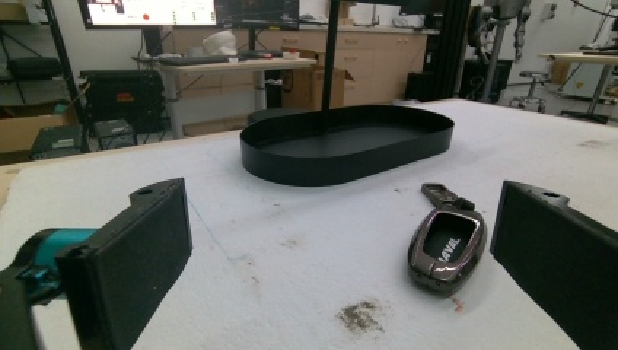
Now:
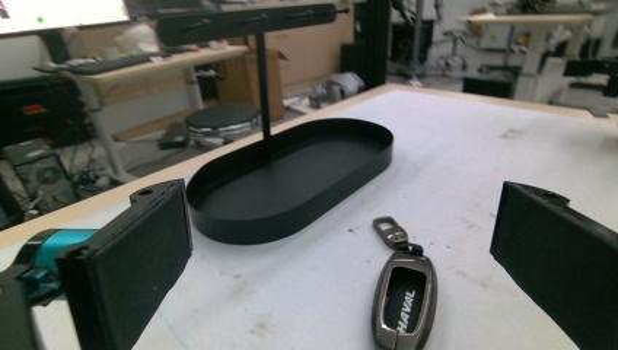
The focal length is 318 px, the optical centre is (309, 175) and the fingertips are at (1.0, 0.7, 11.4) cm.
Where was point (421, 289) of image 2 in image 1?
[468, 237]
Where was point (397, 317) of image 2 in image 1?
[437, 253]
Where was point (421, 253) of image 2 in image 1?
[472, 208]
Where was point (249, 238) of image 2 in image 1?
[294, 179]
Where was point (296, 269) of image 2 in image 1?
[336, 209]
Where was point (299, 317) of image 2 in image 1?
[332, 242]
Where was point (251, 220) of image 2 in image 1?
[298, 159]
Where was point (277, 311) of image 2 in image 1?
[311, 234]
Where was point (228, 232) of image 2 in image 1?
[274, 169]
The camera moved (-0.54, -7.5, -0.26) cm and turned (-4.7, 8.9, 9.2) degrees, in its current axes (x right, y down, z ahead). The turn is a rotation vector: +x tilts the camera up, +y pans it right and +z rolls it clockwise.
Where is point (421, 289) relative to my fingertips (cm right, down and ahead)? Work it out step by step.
Same point in image 1: (468, 237)
Lens distortion: small
With the camera's turn undone = (468, 237) rotated by (4.7, -8.9, -9.2) degrees = (414, 187)
Disparity in y = 187 - 289 = -102 px
Pixels from centre = 187 - 175 = 12 px
Depth = (focal length * move down - pixels from centre * move ahead) / disparity = (318 * (-7.5) - 12 * (-0.26)) / (-102) = (-2385 - (-3.12)) / (-102) = -2381.88 / (-102) = 23.4 cm
Right of the camera = (x - centre x) * depth / focal length = (421 - 309) * 23.4 / 318 = 8.2 cm
Down from the camera = (y - centre y) * depth / focal length = (289 - 175) * 23.4 / 318 = 8.4 cm
From the fingertips = (right, down, depth) - fingertips = (8.2, 8.4, 23.4) - (1.0, 0.7, 11.4) = (7.2, 7.7, 12.0) cm
Between the fingers? no
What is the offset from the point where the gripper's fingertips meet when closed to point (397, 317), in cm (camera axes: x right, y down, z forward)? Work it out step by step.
Same point in image 1: (437, 253)
Lens distortion: small
With the camera's turn undone = (437, 253) rotated by (4.7, -8.9, -9.2) degrees = (389, 207)
Disparity in y = 207 - 317 = -110 px
Pixels from centre = 207 - 175 = 32 px
Depth = (focal length * move down - pixels from centre * move ahead) / disparity = (318 * (-7.5) - 32 * (-0.26)) / (-110) = (-2385 - (-8.32)) / (-110) = -2376.68 / (-110) = 21.6 cm
Right of the camera = (x - centre x) * depth / focal length = (397 - 309) * 21.6 / 318 = 6.0 cm
Down from the camera = (y - centre y) * depth / focal length = (317 - 175) * 21.6 / 318 = 9.6 cm
From the fingertips = (right, down, depth) - fingertips = (6.0, 9.6, 21.6) - (1.0, 0.7, 11.4) = (5.0, 8.9, 10.2) cm
Between the fingers? no
